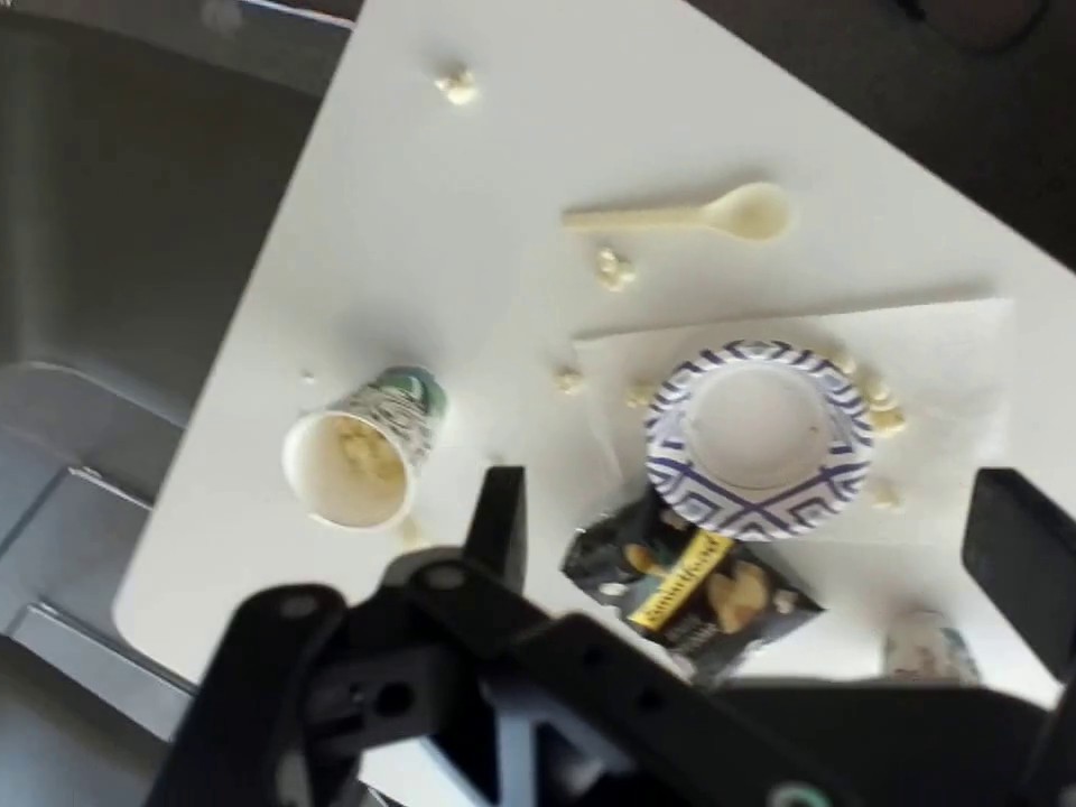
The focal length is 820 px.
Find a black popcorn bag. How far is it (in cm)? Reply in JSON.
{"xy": [710, 601], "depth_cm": 60.6}
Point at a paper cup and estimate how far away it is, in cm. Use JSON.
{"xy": [355, 444], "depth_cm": 59.4}
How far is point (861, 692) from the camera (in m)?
0.096
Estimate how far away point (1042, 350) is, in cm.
52.1
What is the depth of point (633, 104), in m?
0.513
